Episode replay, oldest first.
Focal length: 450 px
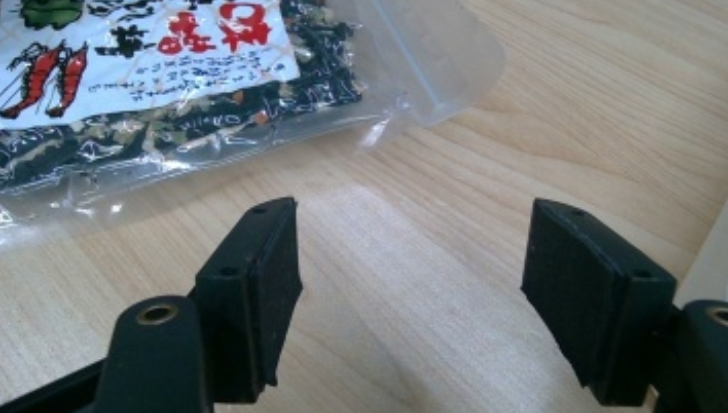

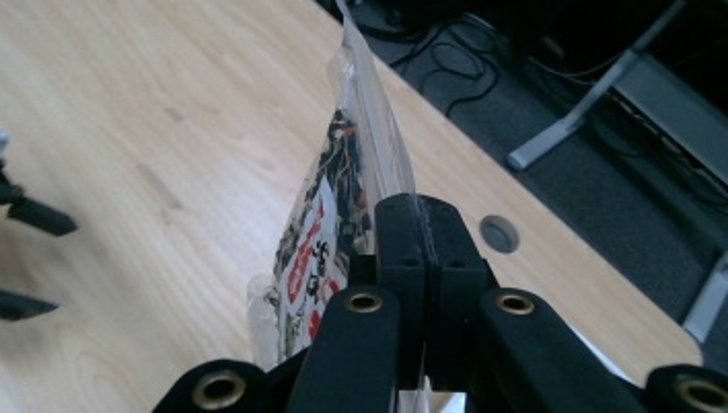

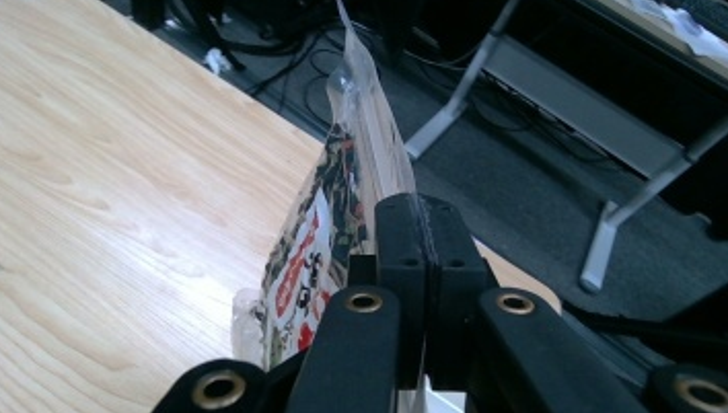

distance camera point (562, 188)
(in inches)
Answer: 65.6 inches
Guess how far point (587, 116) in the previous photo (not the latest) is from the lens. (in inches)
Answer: 67.7 inches
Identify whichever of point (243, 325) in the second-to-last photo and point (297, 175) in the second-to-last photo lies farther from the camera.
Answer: Point (297, 175) in the second-to-last photo
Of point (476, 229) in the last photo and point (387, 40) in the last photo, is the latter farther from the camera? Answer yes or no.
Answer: Yes
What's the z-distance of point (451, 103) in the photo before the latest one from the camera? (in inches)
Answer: 60.6 inches
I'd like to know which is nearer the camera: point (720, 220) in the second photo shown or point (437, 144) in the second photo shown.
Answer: Point (437, 144) in the second photo shown
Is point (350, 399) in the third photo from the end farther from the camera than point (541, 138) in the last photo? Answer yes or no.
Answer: No
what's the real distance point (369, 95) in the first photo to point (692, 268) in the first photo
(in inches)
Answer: 5.7 inches
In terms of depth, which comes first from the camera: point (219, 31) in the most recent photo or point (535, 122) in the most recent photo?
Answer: Point (219, 31) in the most recent photo
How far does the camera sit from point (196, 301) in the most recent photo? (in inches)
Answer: 15.9 inches
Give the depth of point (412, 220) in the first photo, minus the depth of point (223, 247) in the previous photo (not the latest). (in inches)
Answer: -9.0 inches
